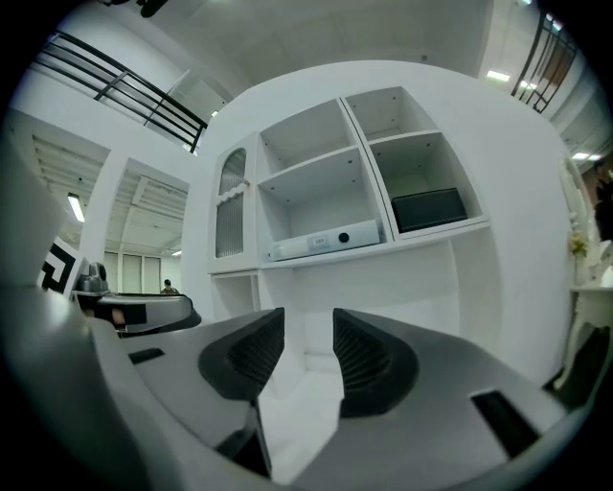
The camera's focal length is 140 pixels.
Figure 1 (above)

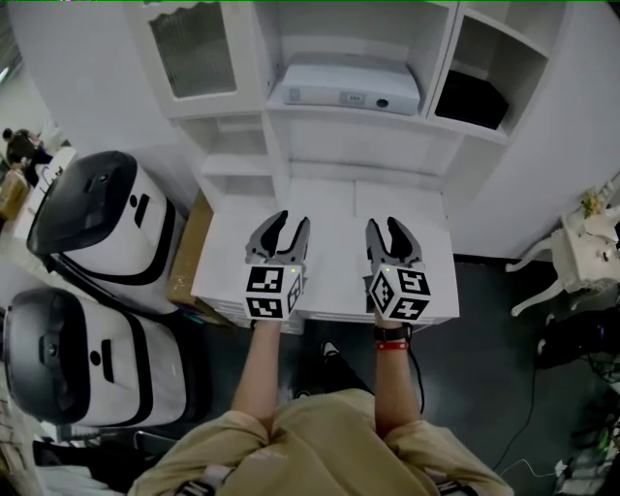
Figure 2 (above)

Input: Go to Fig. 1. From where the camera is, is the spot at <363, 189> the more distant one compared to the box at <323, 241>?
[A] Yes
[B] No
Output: [A] Yes
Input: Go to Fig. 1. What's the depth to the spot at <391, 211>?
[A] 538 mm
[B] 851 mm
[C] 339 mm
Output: [C] 339 mm
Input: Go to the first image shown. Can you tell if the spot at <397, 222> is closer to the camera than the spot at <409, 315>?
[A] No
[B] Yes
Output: [B] Yes
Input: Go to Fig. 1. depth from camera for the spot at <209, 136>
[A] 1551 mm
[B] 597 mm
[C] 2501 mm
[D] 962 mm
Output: [A] 1551 mm
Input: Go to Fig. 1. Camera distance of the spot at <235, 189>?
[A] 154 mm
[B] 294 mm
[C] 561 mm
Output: [C] 561 mm
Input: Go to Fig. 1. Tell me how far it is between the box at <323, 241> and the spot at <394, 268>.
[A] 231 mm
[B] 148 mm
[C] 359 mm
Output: [C] 359 mm
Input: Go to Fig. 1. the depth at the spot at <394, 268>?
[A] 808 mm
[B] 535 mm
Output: [B] 535 mm
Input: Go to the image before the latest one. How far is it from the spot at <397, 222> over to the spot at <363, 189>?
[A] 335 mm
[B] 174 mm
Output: [A] 335 mm
